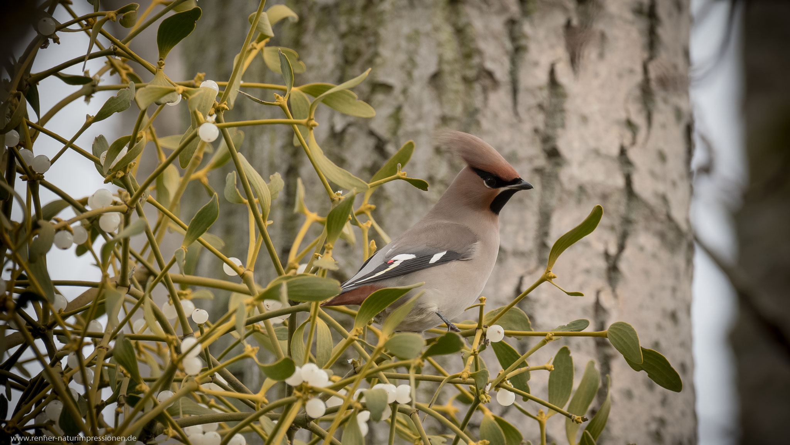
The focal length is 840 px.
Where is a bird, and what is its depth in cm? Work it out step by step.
Position in the image: (445, 242)
Edge pixels: (380, 318), (503, 158)
Span in the image = √((503 - 380)² + (318 - 158)²) = 202 px
Physical span ≈ 11.3 cm
Depth = focal length · physical span / span in the image = 840 · 11.3 / 202 = 47.0 cm
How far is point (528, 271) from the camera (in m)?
0.511
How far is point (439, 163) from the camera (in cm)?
52.1
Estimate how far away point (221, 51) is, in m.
0.590
